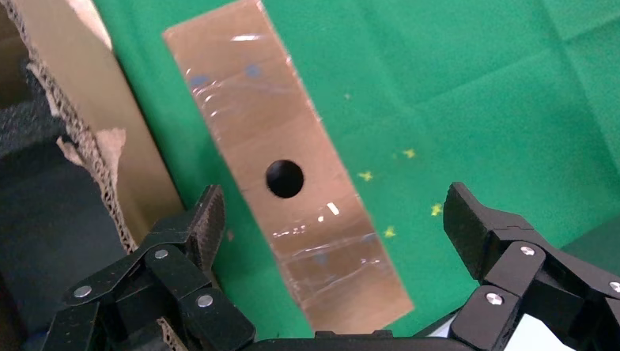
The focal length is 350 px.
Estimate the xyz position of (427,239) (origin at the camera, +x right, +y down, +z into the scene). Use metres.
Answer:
(0.153, 0.084, 0.447)

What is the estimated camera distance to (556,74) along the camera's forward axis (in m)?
0.49

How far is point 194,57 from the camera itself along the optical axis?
16.2 centimetres

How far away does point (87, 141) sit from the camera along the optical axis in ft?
0.60

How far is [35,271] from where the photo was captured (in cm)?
36.9

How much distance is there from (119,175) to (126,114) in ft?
0.41

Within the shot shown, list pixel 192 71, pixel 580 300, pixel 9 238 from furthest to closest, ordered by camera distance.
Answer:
1. pixel 9 238
2. pixel 192 71
3. pixel 580 300

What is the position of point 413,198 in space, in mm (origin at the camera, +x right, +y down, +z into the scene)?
(135, 30, 445)

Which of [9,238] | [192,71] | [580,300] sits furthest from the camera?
[9,238]

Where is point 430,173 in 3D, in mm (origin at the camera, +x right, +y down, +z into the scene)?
(158, -3, 450)

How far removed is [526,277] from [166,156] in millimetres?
366

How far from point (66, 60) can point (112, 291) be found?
0.18m

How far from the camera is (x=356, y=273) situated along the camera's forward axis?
0.562 ft

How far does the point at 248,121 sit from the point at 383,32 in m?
0.34

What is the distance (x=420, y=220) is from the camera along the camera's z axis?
1.463 feet

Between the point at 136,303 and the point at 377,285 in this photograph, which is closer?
the point at 136,303

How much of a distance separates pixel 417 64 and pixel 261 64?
0.34 meters

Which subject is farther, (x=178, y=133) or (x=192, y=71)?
(x=178, y=133)

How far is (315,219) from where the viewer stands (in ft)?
0.55

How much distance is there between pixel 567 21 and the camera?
498 millimetres

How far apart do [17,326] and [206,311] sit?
0.41m

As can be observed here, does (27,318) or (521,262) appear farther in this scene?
(27,318)

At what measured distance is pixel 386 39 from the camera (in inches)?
17.28
